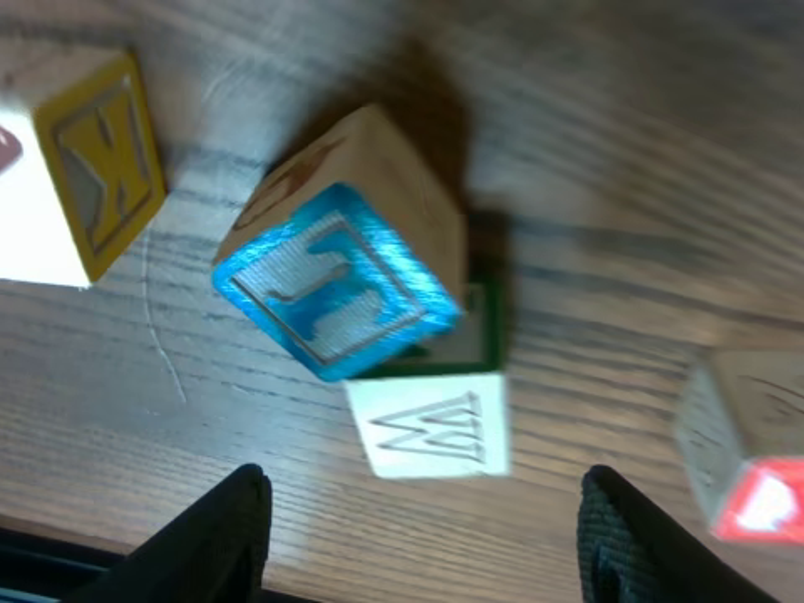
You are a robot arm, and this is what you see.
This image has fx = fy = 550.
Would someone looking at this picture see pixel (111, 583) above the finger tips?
No.

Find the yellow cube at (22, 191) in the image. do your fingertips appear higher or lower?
The fingertips are lower in the image.

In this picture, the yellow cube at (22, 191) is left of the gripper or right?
Easy: left.

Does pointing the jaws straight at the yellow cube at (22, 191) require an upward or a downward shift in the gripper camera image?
I'd say up.

